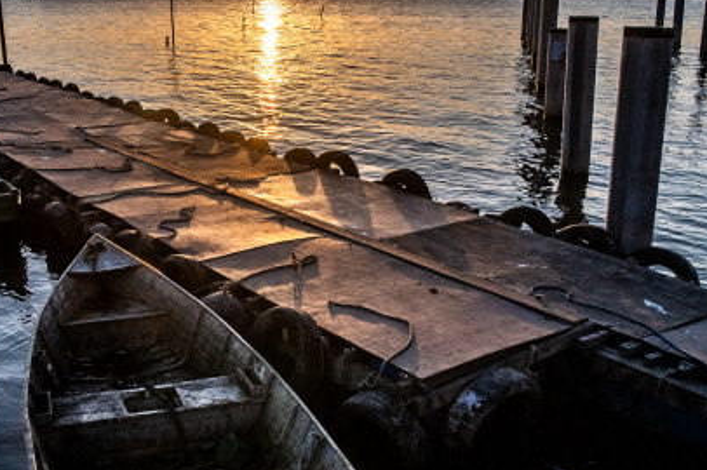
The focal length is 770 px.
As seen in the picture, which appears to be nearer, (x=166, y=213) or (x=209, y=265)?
(x=209, y=265)

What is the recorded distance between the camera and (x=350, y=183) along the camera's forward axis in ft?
49.1

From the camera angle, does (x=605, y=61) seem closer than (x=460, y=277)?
No

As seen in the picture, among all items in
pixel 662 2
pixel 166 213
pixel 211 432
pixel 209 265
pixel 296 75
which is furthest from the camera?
pixel 662 2

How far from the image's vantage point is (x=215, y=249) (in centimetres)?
1140

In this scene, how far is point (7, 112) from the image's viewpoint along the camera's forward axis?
22833 millimetres

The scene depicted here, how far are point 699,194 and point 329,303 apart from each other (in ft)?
43.7

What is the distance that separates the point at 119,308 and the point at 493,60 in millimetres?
40518

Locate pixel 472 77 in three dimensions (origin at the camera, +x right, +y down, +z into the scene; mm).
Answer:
(5947, -7955, 39710)

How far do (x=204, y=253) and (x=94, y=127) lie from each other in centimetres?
1103

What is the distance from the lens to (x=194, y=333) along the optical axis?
29.7 feet

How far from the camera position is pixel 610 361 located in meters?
8.68

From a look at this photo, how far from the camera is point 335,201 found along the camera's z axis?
45.4 ft

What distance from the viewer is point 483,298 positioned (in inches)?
387

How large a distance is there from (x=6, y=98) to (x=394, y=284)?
66.1 feet

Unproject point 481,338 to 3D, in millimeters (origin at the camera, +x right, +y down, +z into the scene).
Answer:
(1398, 1142, 8746)

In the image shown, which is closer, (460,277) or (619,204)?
(460,277)

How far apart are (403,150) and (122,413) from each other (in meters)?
17.7

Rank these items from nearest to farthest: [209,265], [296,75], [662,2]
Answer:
1. [209,265]
2. [296,75]
3. [662,2]

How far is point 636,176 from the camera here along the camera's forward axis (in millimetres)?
12010

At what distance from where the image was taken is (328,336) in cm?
892

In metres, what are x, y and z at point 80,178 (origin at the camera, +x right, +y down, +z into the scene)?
(-5.68, -1.18, 15.68)

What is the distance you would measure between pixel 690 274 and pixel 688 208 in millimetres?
8601
